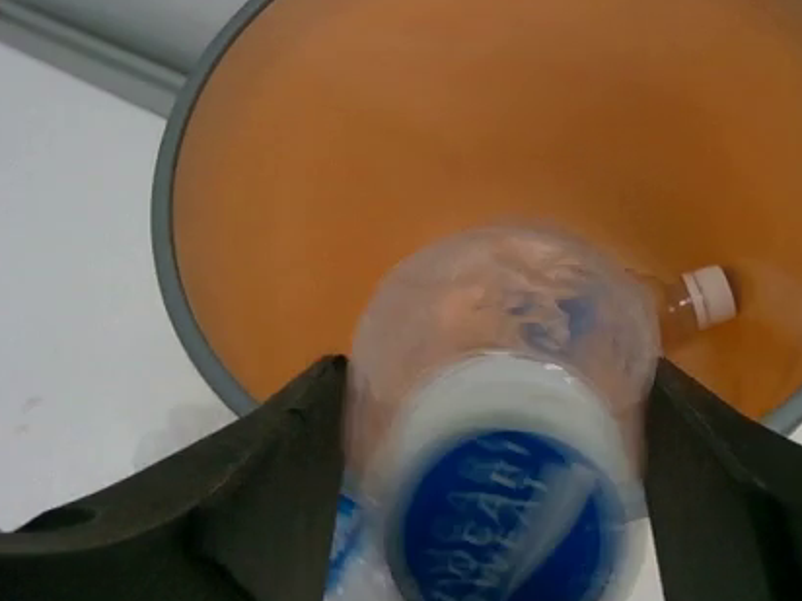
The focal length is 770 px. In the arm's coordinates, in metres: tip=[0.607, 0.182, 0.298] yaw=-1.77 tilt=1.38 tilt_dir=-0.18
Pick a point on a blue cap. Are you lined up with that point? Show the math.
Blue cap: at (503, 543)
Spot straight below the gripper: (492, 373)
Gap right in the image ~ 0.003 m
Gap up in the image ~ -0.034 m
Image right, in the arm's axes = (cos(yaw), sin(yaw)) = (cos(-1.77), sin(-1.77)) = (-0.198, -0.980)
Image up, in the arm's axes = (-sin(yaw), cos(yaw)) = (0.980, -0.198)
Move = gap right * image right + gap up * image up = 0.003 * (-0.198, -0.980) + (-0.034) * (0.980, -0.198) = (-0.034, 0.004) m
New position = tip + move = (0.607, 0.182) + (-0.034, 0.004) = (0.573, 0.186) m
Distance to move = sqrt((-0.034)**2 + 0.004**2) = 0.034 m
Lined up (within 0.02 m)? 0.034 >= 0.02, so no
